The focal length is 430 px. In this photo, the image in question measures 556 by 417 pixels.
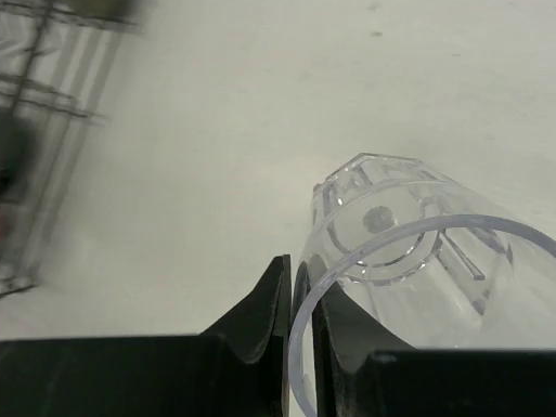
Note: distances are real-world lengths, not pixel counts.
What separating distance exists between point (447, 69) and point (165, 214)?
28.5cm

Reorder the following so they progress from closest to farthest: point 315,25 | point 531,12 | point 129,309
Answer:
point 531,12, point 315,25, point 129,309

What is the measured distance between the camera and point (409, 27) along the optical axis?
13.77 inches

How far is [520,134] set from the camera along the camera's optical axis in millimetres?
304

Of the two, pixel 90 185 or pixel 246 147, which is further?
pixel 90 185

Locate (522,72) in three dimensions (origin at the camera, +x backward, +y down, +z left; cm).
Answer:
(-30.9, -10.4, -18.6)

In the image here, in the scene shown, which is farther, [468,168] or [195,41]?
[195,41]

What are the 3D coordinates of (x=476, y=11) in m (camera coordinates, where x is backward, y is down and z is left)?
(-0.329, -0.159, -0.159)

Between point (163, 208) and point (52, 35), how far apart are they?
0.281 m

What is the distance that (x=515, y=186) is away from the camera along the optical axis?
11.83 inches

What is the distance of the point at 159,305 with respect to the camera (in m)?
0.408

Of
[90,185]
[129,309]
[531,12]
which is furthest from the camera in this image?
[90,185]

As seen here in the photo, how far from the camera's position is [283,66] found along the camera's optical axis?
1.286ft

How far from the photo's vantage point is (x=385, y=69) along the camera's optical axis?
0.352 metres

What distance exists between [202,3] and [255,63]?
3.91 inches

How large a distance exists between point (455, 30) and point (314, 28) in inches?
4.84

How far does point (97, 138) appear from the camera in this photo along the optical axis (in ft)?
1.542

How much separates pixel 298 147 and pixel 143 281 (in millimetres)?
197

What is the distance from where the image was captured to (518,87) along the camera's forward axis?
1.013ft

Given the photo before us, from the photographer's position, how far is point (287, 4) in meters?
0.400

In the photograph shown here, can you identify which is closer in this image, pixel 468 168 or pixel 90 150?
pixel 468 168

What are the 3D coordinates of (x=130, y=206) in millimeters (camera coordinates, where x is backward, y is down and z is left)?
(-439, -2, 148)

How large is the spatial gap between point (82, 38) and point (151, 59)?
10.9 centimetres
